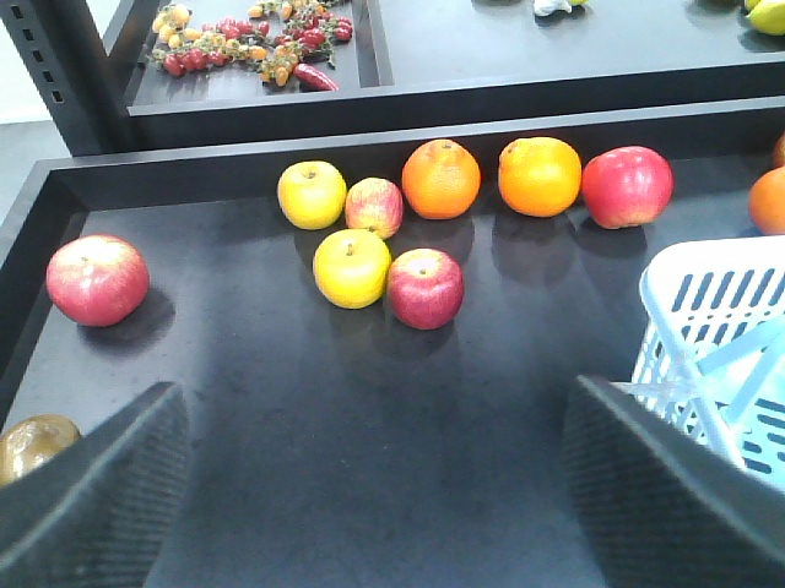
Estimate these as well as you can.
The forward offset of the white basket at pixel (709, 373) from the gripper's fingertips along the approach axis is 23.5 cm.
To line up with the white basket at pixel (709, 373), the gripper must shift right.
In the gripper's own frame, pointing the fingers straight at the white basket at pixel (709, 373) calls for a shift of 21.7 cm to the right and 13.7 cm down.
